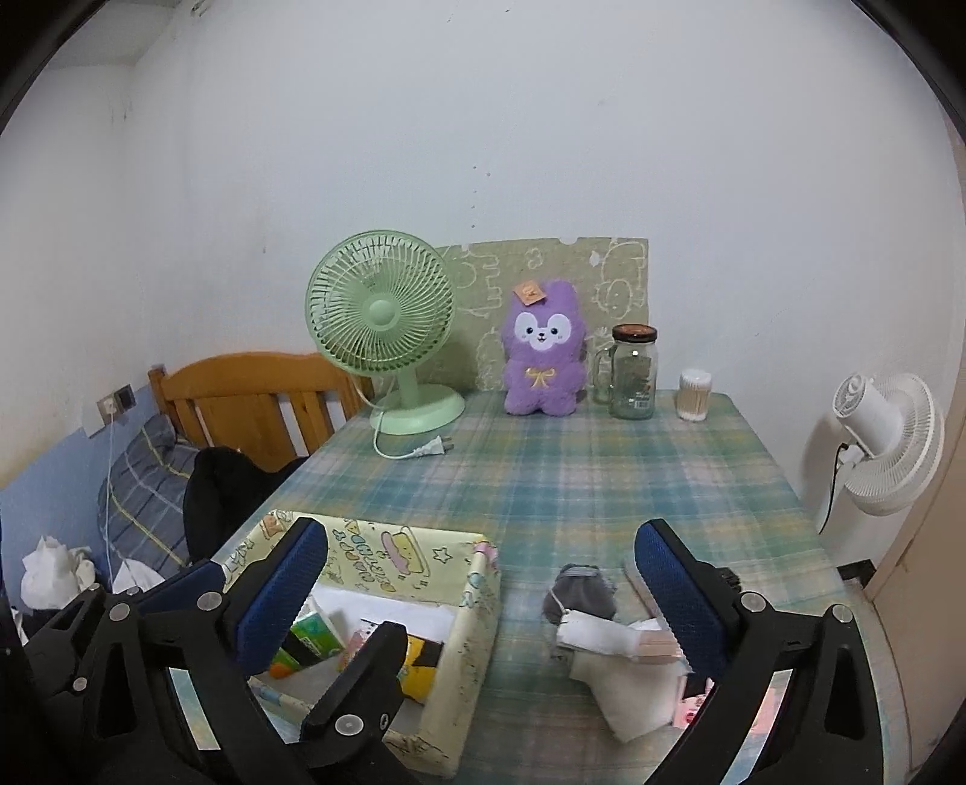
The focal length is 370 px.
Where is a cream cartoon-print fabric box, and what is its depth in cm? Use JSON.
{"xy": [476, 610], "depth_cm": 20.0}
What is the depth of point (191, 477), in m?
0.713
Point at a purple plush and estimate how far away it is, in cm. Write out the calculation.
Pixel: (543, 362)
Opposite edges: (544, 285), (544, 413)
Apparent size = 413 − 285 = 128 px
Physical size ≈ 21.5 cm
Distance from the camera = focal length × physical size ÷ apparent size = 370 × 21.5 ÷ 128 = 62.1 cm
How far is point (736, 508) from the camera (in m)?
0.345
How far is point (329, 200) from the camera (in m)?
0.614
